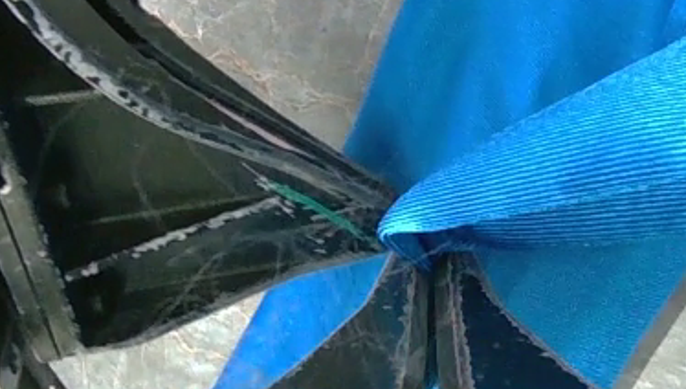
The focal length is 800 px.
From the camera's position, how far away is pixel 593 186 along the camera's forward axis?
0.106m

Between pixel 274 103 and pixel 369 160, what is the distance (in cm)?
5.4

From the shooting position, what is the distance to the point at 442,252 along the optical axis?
0.126 meters

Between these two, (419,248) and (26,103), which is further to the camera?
(26,103)

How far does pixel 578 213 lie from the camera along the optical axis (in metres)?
0.111

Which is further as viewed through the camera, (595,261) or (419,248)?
(595,261)

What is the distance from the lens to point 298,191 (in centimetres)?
18.0

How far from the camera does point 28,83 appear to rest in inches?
5.89

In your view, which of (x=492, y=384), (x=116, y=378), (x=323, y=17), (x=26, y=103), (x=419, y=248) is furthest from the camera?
(x=116, y=378)

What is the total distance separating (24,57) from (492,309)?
0.095m

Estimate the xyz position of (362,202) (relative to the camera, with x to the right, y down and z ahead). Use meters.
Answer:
(0.005, 0.002, 0.188)

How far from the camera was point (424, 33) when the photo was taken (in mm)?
186

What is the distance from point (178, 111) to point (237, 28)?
10.1 cm

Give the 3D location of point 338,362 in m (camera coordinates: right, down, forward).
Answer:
(0.000, 0.019, 0.090)

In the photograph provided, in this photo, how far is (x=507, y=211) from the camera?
11.1 centimetres

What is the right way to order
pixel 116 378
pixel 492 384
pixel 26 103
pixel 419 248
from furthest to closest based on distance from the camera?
pixel 116 378 → pixel 26 103 → pixel 419 248 → pixel 492 384

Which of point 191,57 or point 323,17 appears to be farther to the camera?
point 323,17

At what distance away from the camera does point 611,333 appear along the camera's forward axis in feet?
0.533

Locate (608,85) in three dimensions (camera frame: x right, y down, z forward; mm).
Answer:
(40, -16, 114)

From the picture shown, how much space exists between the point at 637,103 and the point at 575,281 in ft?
0.204

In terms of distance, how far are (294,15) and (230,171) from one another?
3.00 inches

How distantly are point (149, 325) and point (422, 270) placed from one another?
8.7cm

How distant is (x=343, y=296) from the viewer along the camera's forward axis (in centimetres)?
22.3
